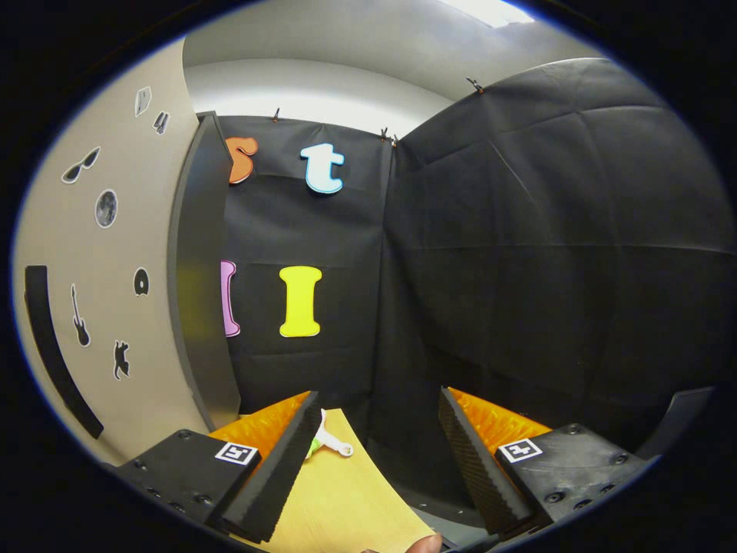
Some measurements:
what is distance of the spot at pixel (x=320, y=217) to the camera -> 1.014 m
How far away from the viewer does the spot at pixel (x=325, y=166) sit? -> 0.998 m
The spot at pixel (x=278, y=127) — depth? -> 0.881 m
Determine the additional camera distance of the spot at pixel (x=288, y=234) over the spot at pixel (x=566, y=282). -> 0.540 m
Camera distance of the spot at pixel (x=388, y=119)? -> 1.274 m
